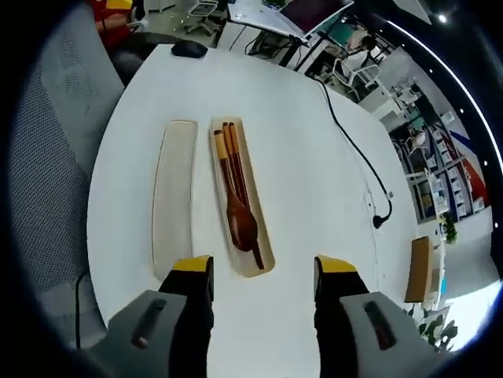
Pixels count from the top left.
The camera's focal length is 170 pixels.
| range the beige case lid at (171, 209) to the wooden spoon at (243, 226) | 9.6 cm |
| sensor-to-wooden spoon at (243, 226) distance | 20.6 cm |
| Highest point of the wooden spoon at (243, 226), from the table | 2.2 cm |
